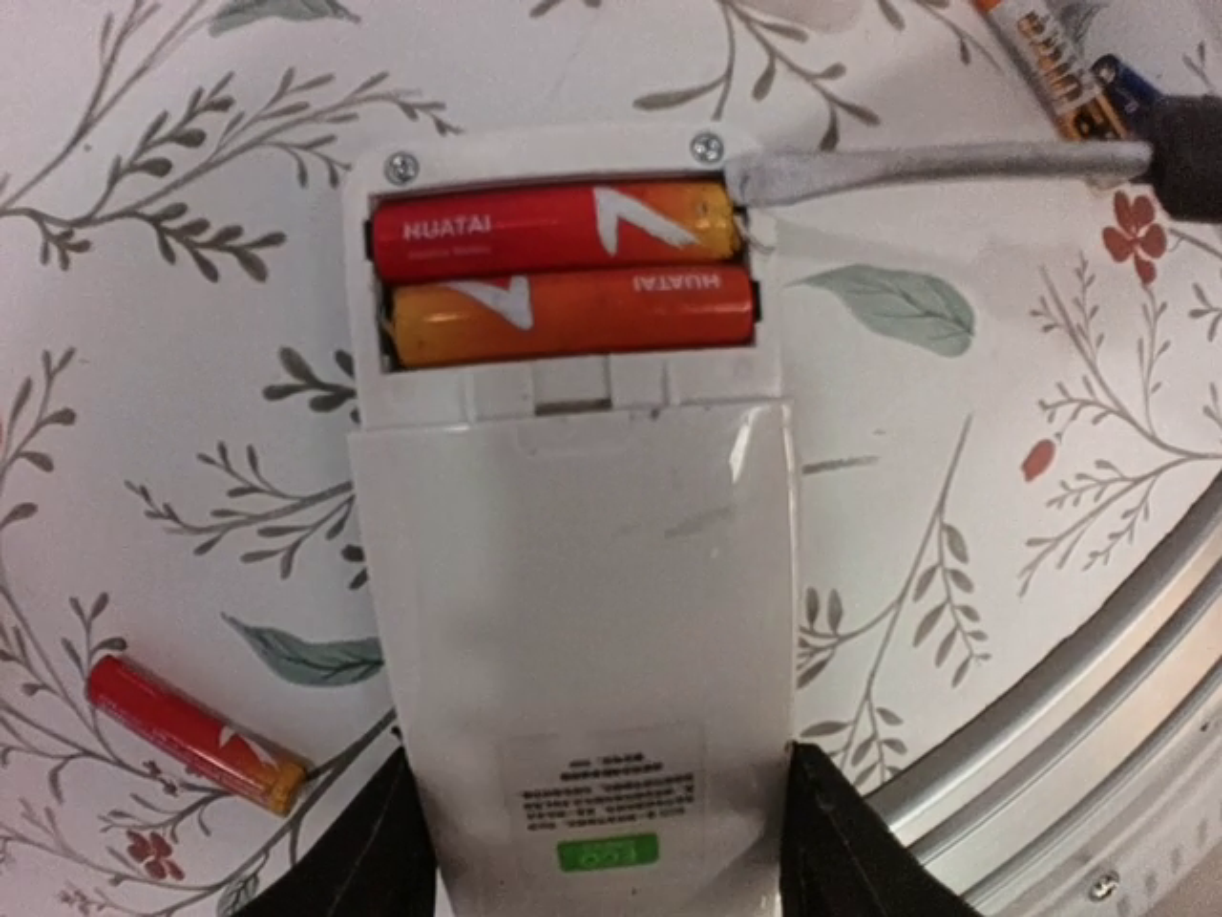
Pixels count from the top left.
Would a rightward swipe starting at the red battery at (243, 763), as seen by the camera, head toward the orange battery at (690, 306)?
yes

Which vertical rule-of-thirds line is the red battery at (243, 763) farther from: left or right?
right

